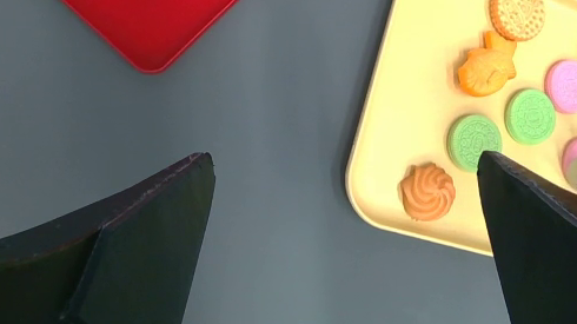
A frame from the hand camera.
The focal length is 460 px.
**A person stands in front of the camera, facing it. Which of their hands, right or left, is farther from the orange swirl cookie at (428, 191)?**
right

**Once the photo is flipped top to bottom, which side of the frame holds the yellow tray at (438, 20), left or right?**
right

